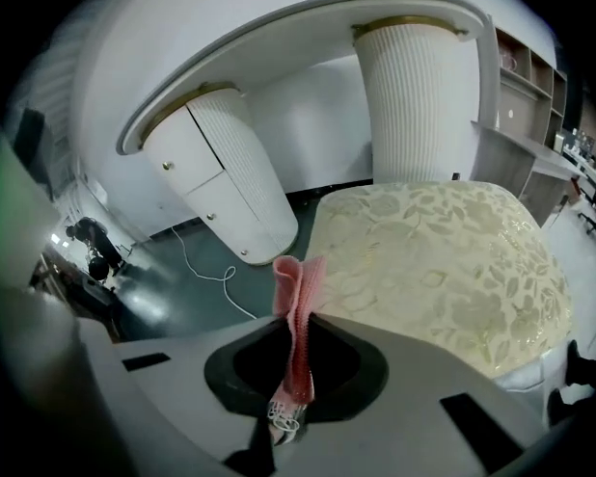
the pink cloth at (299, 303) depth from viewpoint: 9.5 cm
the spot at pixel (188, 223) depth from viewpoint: 140.9 cm
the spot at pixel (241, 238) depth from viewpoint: 60.6 cm
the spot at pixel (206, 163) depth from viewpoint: 37.0 cm
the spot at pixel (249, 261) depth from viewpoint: 73.5 cm
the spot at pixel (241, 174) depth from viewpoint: 45.2 cm
